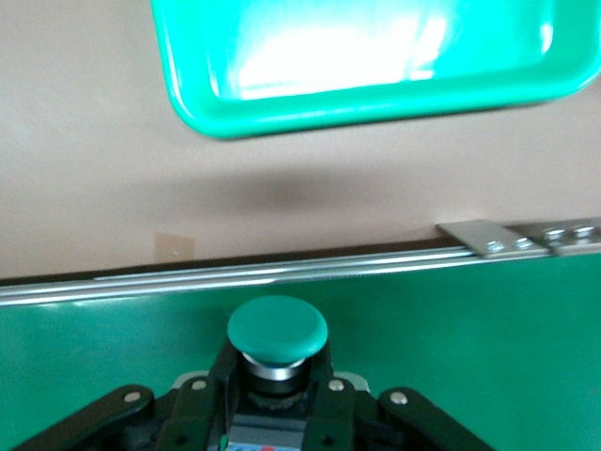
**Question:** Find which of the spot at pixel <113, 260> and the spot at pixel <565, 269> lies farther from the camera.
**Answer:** the spot at pixel <113, 260>

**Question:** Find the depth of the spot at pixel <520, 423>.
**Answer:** ~210 mm

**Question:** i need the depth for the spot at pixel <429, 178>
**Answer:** ~245 mm

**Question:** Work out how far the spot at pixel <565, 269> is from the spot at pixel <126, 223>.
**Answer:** ~273 mm

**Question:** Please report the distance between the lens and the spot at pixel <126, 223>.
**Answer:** ~259 mm

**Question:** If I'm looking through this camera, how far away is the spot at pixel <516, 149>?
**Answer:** ~238 mm

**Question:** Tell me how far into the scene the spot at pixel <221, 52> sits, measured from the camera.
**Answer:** ~227 mm

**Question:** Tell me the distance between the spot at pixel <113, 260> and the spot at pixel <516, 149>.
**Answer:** ~293 mm

